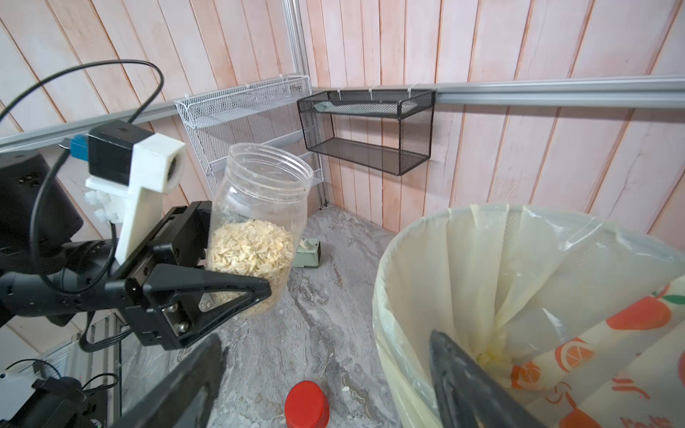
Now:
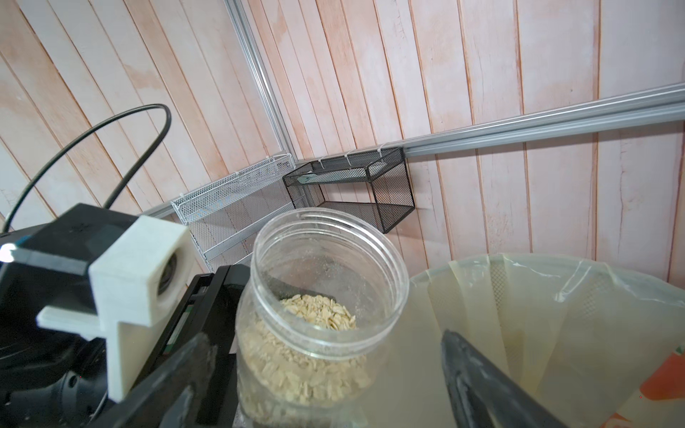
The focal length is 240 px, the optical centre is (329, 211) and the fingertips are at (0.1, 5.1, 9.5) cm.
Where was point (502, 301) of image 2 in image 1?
[508, 245]
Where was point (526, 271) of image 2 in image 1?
[540, 221]
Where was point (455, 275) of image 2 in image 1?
[473, 217]
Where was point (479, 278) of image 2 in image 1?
[496, 222]
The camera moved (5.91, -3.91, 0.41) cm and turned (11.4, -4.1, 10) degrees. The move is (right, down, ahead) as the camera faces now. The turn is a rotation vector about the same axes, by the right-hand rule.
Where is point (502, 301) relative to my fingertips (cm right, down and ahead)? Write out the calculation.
In image 1: (508, 245)
Lens distortion: small
With the camera's turn undone = (508, 245) rotated by (-11.4, 4.1, -10) degrees = (552, 262)
Disparity in x = 552 - 502 = 50 px
Pixels from centre = 552 - 329 = 223 px
Depth = (focal length · move right - pixels from centre · move ahead) / disparity = (240 · 5.91 - 223 · 0.41) / 50 = (1418.4 - 91.43) / 50 = 1326.97 / 50 = 26.5 cm
Right of the camera ≈ 19.2 cm
Down from the camera ≈ 9.4 cm
Offset = (right, down, depth) - fingertips = (19.2, 9.4, 26.5) - (0.1, 5.1, 9.5) = (19.1, 4.3, 17.0) cm
Between the fingers? no
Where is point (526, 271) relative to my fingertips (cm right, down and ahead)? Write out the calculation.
In image 1: (540, 221)
Lens distortion: small
With the camera's turn undone = (540, 221) rotated by (-11.4, 4.1, -10) degrees = (578, 230)
Disparity in x = 578 - 526 = 52 px
Pixels from centre = 578 - 329 = 249 px
Depth = (focal length · move right - pixels from centre · move ahead) / disparity = (240 · 5.91 - 249 · 0.41) / 52 = (1418.4 - 102.09) / 52 = 1316.31 / 52 = 25.3 cm
Right of the camera ≈ 21.0 cm
Down from the camera ≈ 6.0 cm
Offset = (right, down, depth) - fingertips = (21.0, 6.0, 25.3) - (0.1, 5.1, 9.5) = (20.9, 0.9, 15.8) cm
Between the fingers? no
